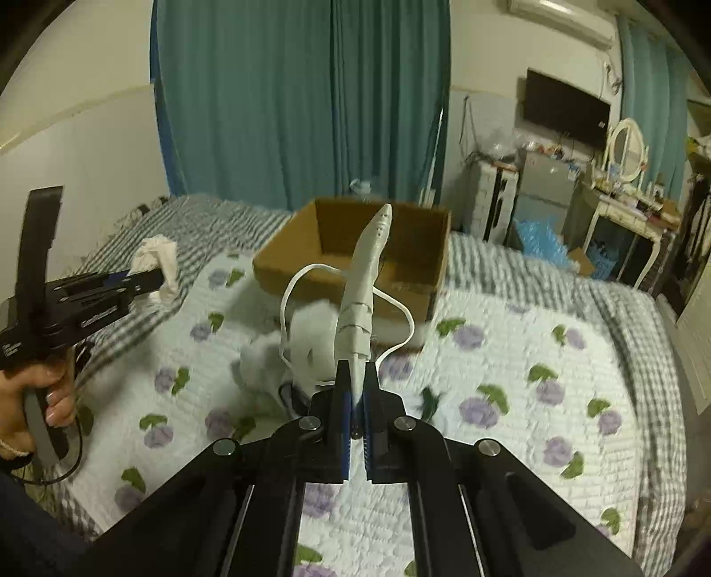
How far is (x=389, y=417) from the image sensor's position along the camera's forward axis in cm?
8.3

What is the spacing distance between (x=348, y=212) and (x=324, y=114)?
1.854 meters

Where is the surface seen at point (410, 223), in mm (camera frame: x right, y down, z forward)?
(87, -116, 409)

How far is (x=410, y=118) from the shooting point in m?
1.790

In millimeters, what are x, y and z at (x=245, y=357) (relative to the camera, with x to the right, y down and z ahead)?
(-130, 71, 302)

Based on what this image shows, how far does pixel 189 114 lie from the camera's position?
80.1 centimetres

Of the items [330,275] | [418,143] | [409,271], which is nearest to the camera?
[330,275]

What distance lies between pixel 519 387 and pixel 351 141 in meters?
2.255

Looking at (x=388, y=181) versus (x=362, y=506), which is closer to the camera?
(x=362, y=506)

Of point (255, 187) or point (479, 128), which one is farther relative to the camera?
point (479, 128)

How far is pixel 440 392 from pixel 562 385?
18.3cm

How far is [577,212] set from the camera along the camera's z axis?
147.4cm

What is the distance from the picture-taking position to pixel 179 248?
517mm

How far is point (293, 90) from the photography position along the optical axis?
1347 mm

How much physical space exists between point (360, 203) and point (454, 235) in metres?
0.233

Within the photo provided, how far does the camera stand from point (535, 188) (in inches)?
54.02

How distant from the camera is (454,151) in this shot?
1.784 m
